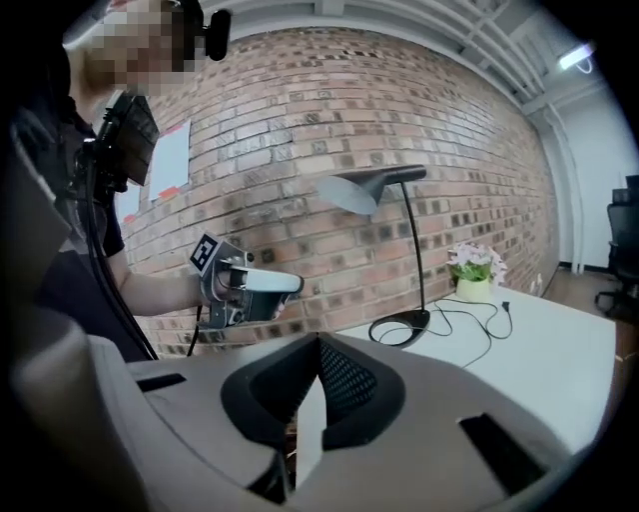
Pixel (389, 127) is at a depth of 41.6 cm.
Looking through the camera, pixel (311, 177) is about 41.8 cm away.
In camera coordinates, pixel (277, 207) has a depth of 42.0 cm.
The straight-line distance between pixel (277, 207) and pixel (205, 160) is 31.9 cm.
